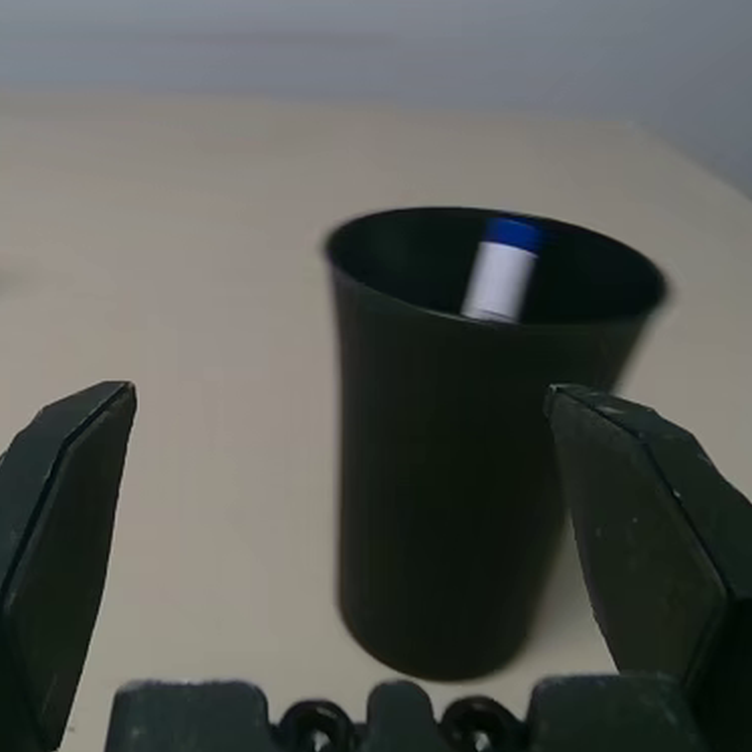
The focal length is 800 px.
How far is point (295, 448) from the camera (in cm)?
32.5
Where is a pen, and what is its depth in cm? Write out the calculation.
Location: (500, 267)
Edge pixels: (473, 262), (530, 278)
Size in pixels = √((530 − 473)² + (278 − 262)²) = 59 px
Physical size ≈ 1.6 cm
Depth = focal length × physical size / size in pixels = 800 × 1.6 / 59 = 21.7 cm
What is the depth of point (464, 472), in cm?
18.8
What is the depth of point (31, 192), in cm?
64.8
